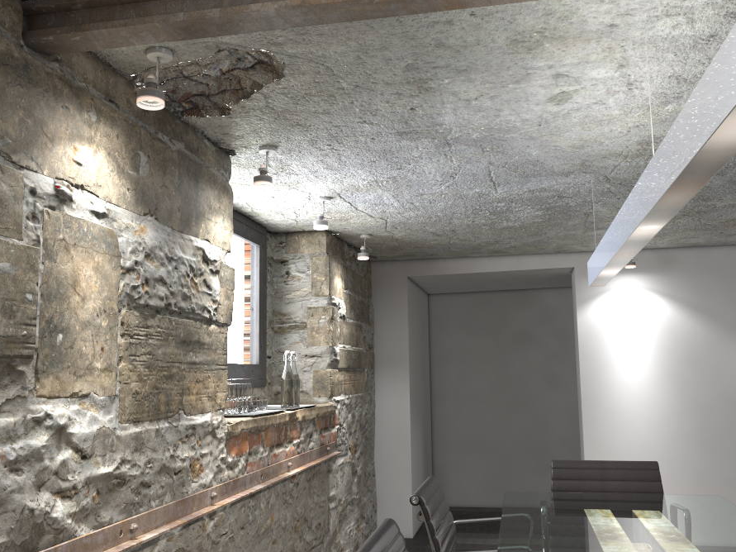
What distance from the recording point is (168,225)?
246 cm

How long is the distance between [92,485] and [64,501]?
0.43ft

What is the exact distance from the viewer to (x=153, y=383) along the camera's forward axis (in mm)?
2302

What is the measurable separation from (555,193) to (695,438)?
2606 millimetres

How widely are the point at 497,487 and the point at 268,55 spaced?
555cm

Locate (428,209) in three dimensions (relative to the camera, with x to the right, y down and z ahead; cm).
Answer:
(34, -37, 409)

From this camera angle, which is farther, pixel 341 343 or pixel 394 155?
pixel 341 343

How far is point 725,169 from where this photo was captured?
3360mm

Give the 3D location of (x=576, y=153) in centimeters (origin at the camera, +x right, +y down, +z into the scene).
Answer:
(88, -51, 307)

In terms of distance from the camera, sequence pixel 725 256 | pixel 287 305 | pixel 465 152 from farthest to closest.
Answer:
pixel 725 256 → pixel 287 305 → pixel 465 152

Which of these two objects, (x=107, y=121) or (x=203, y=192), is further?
(x=203, y=192)

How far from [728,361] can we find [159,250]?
4468mm

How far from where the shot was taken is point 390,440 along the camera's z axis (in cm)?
572

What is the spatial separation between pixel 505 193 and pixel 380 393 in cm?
252

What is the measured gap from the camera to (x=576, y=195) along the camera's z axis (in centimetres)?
381

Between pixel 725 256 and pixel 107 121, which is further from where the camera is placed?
pixel 725 256

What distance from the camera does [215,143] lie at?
2878mm

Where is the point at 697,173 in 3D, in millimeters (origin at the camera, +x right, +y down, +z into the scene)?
(649, -202, 1443)

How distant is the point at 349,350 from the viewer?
4.95m

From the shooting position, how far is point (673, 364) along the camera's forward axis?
537 cm

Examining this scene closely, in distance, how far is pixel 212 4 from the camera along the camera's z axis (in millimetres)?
1722

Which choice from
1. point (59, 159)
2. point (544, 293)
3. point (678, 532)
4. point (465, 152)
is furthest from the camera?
point (544, 293)

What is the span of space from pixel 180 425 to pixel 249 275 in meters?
1.87
